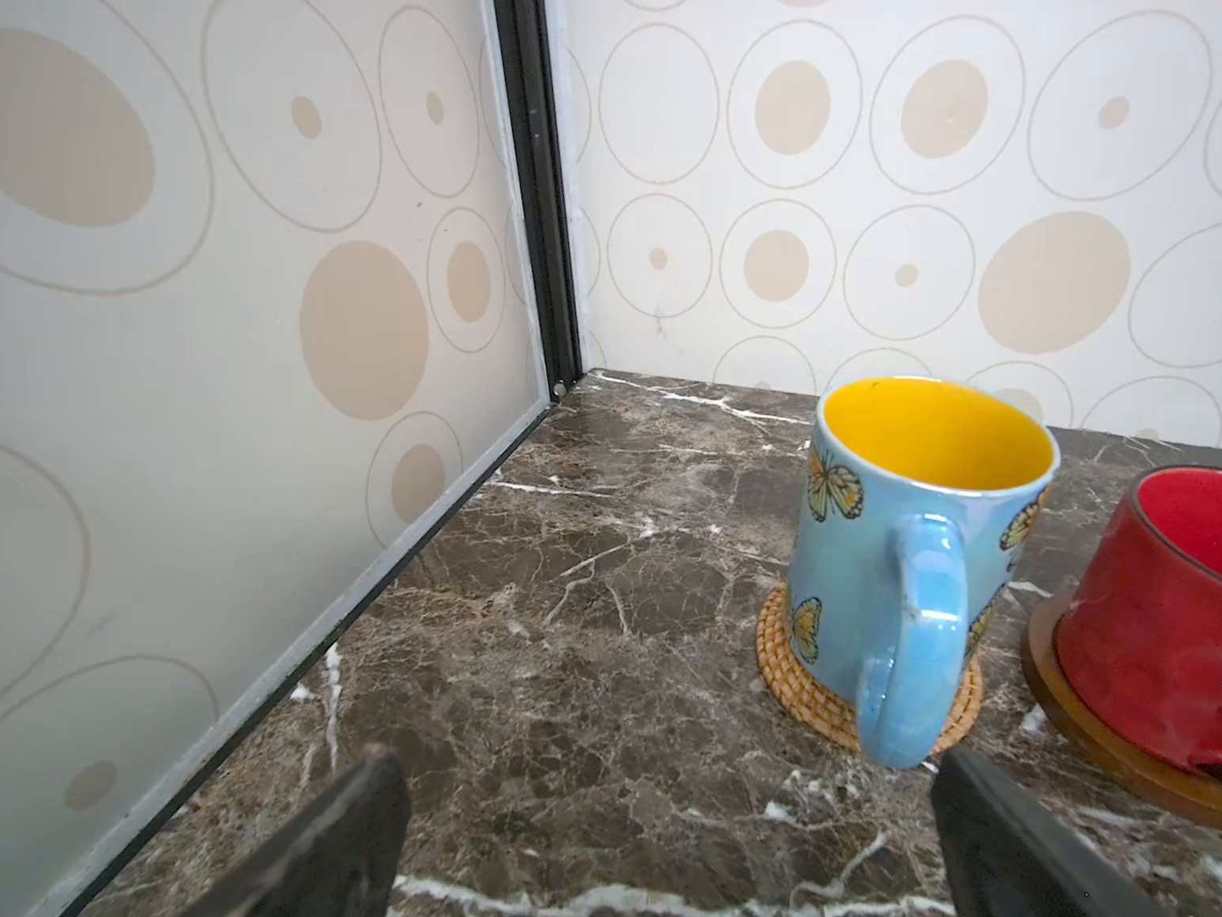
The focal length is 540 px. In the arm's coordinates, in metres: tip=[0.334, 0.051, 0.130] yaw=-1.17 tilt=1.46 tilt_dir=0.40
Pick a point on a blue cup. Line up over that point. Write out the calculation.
Blue cup: at (931, 466)
Spot straight below the gripper: below the image
Gap right in the image: about 0.117 m
Gap up in the image: about 0.149 m
Image right, in the arm's axes = (cos(yaw), sin(yaw)) = (cos(-1.17), sin(-1.17)) = (0.390, -0.921)
Image up, in the arm's axes = (-sin(yaw), cos(yaw)) = (0.921, 0.390)
Move = gap right * image right + gap up * image up = 0.117 * (0.390, -0.921) + 0.149 * (0.921, 0.390) = (0.183, -0.050) m
Target = tip + move = (0.334, 0.051) + (0.183, -0.050) = (0.517, 0.001) m
Distance to move = sqrt(0.183^2 + (-0.050)^2) = 0.190 m
Lined up before the move (within 0.02 m)? 0.190 >= 0.02, so no
